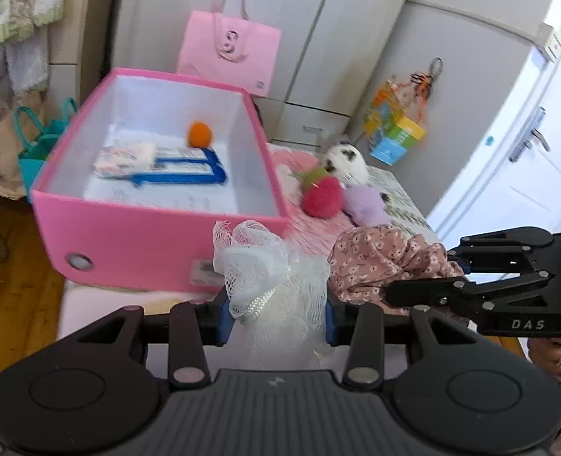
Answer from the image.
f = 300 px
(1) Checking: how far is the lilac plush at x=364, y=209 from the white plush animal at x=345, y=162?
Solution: ~3.3 in
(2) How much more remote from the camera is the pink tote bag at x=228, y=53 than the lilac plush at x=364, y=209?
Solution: 15.0 in farther.
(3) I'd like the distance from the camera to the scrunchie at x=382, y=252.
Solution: About 7.6 in from the camera.
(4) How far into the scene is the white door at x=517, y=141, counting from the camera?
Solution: It's roughly 27.1 in from the lens.
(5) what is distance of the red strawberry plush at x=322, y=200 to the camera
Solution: Depth: 16.2 in.
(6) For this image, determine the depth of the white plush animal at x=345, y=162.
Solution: The white plush animal at x=345, y=162 sits about 18.4 in away.
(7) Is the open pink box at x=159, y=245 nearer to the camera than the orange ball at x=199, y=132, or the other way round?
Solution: The open pink box is nearer the lens.
